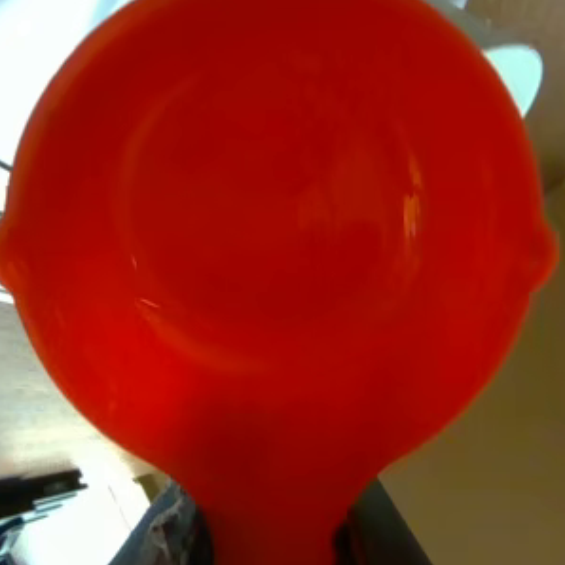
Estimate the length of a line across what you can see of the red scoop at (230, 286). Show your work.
True size: about 7.2 cm
Edges: (121, 443), (426, 7)
Size in pixels = sqrt((426 - 121)^2 + (443 - 7)^2) = 532 px
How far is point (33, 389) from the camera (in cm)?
38.8
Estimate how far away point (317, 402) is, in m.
0.09
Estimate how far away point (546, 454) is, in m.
0.81
